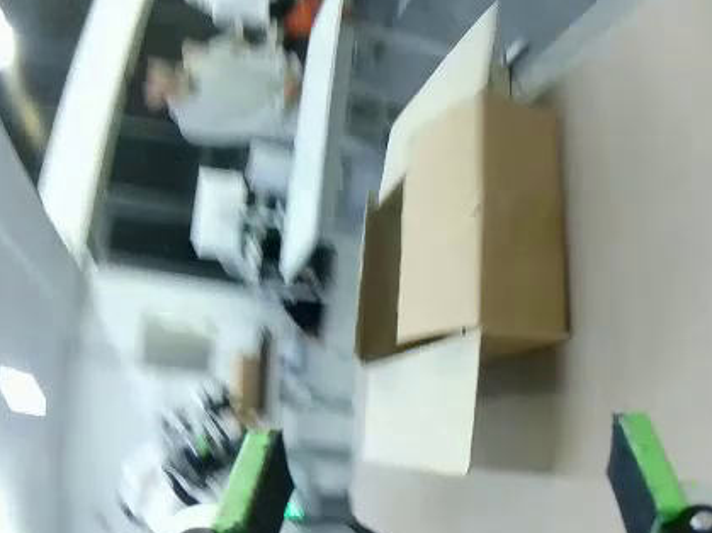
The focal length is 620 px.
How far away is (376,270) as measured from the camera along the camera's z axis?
34.53 inches

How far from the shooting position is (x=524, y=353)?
63.9 cm

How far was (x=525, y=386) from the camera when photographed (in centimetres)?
62.5

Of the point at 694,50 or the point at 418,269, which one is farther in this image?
the point at 418,269

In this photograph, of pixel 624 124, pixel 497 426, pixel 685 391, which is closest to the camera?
pixel 685 391

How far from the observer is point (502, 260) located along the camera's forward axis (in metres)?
0.558

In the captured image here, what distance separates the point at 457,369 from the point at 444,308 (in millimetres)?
60

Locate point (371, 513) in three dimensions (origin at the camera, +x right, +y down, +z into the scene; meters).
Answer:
(0.020, 0.438, 1.033)

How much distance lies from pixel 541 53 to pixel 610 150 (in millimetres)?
1927

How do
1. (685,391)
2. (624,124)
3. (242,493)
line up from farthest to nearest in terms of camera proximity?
(624,124)
(685,391)
(242,493)

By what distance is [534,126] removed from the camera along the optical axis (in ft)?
1.989

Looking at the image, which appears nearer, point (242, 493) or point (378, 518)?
point (242, 493)

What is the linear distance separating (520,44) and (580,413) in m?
2.202

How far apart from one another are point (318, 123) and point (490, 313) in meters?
1.586

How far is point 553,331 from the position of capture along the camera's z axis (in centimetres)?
56.4

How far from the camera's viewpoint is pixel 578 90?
0.601 meters

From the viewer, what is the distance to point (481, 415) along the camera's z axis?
0.709 meters

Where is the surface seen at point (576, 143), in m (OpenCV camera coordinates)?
(0.226, -0.128, 0.595)

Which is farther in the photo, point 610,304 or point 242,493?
point 610,304

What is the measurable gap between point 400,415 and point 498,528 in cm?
17.3

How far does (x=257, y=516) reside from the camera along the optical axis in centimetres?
11.8

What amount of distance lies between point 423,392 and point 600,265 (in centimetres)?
22.8

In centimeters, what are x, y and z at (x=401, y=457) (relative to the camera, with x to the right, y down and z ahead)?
(4.9, 21.5, 66.8)
